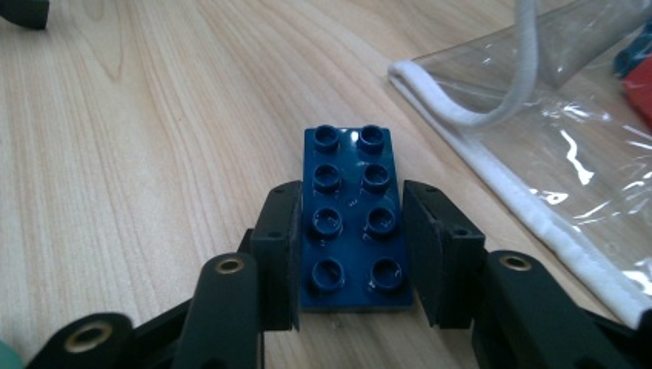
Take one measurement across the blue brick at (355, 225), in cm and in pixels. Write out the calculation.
True size ≈ 5.8 cm
Edge pixels: (355, 129), (355, 311)
Apparent size = 311 - 129 = 182 px
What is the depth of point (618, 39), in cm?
16.2
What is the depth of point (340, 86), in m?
0.150
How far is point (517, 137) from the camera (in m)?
0.136
